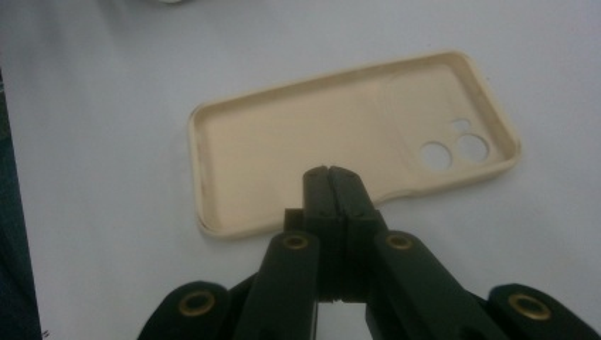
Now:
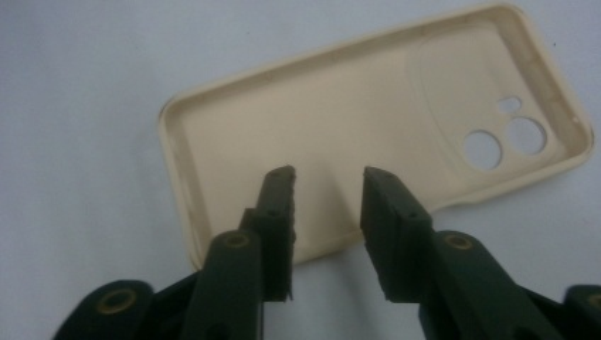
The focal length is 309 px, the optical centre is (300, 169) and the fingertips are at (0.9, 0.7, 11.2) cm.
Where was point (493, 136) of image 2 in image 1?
[445, 147]
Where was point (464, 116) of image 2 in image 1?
[422, 134]
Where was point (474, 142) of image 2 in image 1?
[429, 150]
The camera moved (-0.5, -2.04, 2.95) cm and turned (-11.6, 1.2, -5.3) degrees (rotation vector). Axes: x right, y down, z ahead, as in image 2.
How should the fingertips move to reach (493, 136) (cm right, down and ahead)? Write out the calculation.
Same point in image 1: (445, 147)
Lens distortion: small
Without the rotation = (445, 147) rotated by (11.6, -1.2, 5.3) degrees = (446, 97)
Disparity in x = 446 - 493 = -47 px
Pixels from centre = 446 - 300 = 146 px
Depth = (focal length · move right - pixels from centre · move ahead) / disparity = (309 · (-0.5) - 146 · 2.95) / (-47) = (-154.5 - 430.7) / (-47) = -585.2 / (-47) = 12.5 cm
Right of the camera = (x - centre x) · depth / focal length = (493 - 300) · 12.5 / 309 = 7.8 cm
Down from the camera = (y - centre y) · depth / focal length = (136 - 169) · 12.5 / 309 = -1.3 cm
From the fingertips = (right, down, depth) - fingertips = (7.8, -1.3, 12.5) - (0.9, 0.7, 11.2) = (6.9, -2.0, 1.3) cm
Between the fingers? no
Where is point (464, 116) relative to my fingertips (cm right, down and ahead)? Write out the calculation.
Same point in image 1: (422, 134)
Lens distortion: small
Without the rotation = (422, 134) rotated by (11.6, -1.2, 5.3) degrees = (425, 81)
Disparity in x = 425 - 464 = -39 px
Pixels from centre = 425 - 300 = 125 px
Depth = (focal length · move right - pixels from centre · move ahead) / disparity = (309 · (-0.5) - 125 · 2.95) / (-39) = (-154.5 - 368.75) / (-39) = -523.25 / (-39) = 13.4 cm
Right of the camera = (x - centre x) · depth / focal length = (464 - 300) · 13.4 / 309 = 7.1 cm
Down from the camera = (y - centre y) · depth / focal length = (116 - 169) · 13.4 / 309 = -2.3 cm
From the fingertips = (right, down, depth) - fingertips = (7.1, -2.3, 13.4) - (0.9, 0.7, 11.2) = (6.2, -3.0, 2.2) cm
Between the fingers? no
